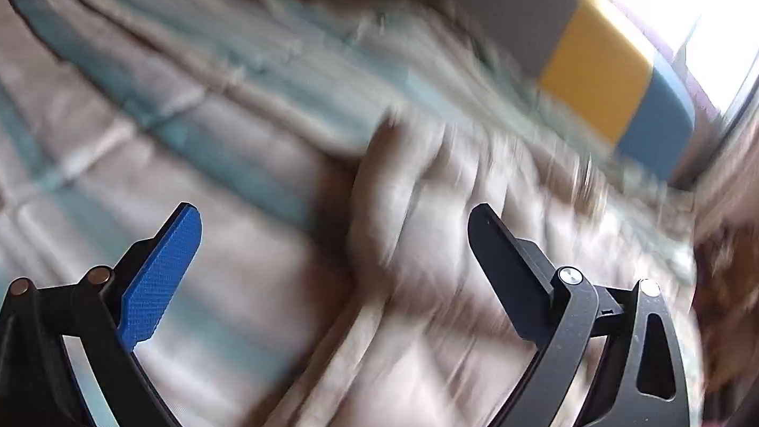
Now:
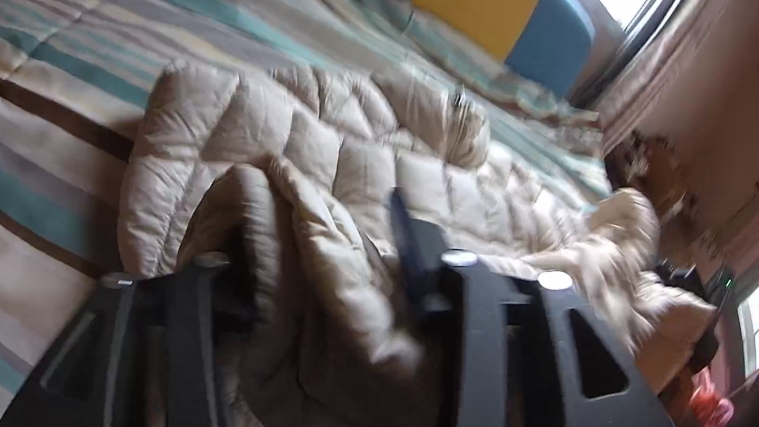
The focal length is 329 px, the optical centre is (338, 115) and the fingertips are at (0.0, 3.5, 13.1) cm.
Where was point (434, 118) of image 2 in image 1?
[568, 182]
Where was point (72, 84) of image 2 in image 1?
[293, 110]
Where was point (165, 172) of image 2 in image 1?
[394, 193]
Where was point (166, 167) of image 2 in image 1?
[395, 189]
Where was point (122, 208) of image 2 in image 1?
[357, 215]
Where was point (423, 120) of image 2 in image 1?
[559, 181]
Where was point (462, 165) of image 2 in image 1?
[584, 222]
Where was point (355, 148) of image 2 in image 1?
[514, 198]
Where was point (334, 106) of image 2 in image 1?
[499, 162]
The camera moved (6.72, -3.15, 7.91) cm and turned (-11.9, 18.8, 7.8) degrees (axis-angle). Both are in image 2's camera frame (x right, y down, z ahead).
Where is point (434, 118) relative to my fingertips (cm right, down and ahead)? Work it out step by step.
Same point in image 1: (568, 182)
Lens distortion: too large to triangulate
Depth by eye ≈ 34.5 cm
Right of the camera ≈ 10.4 cm
Down from the camera ≈ 0.4 cm
From the fingertips = (right, down, depth) - fingertips = (10.4, 0.4, 34.5) - (0.0, 3.5, 13.1) = (10.4, -3.1, 21.4) cm
Would closing now pinch that exact spot? no
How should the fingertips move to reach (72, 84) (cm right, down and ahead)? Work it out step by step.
Same point in image 1: (293, 110)
Lens distortion: too large to triangulate
Depth by eye ≈ 20.4 cm
Right of the camera ≈ -22.0 cm
Down from the camera ≈ -2.5 cm
From the fingertips = (right, down, depth) - fingertips = (-22.0, -2.5, 20.4) - (0.0, 3.5, 13.1) = (-22.0, -6.0, 7.3) cm
Would closing now pinch that exact spot? no
